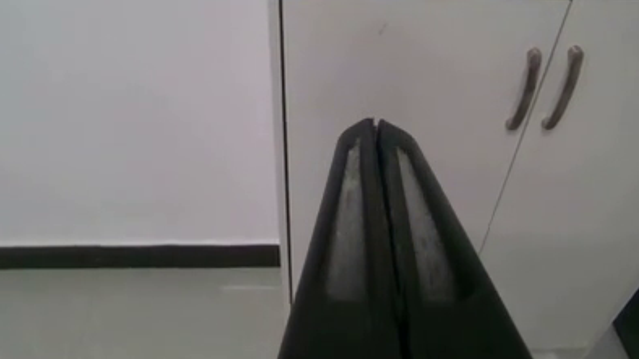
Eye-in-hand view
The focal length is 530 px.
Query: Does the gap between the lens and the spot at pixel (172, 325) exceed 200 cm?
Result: nope
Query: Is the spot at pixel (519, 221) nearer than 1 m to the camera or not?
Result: yep
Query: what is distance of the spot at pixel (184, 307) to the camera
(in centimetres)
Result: Somewhere near 101.0 cm.
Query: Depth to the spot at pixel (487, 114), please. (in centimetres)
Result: It's about 48.7 cm away.
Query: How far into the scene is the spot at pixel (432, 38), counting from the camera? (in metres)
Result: 0.423 m from the camera.
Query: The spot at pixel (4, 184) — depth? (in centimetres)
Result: I'd say 90.0 cm.
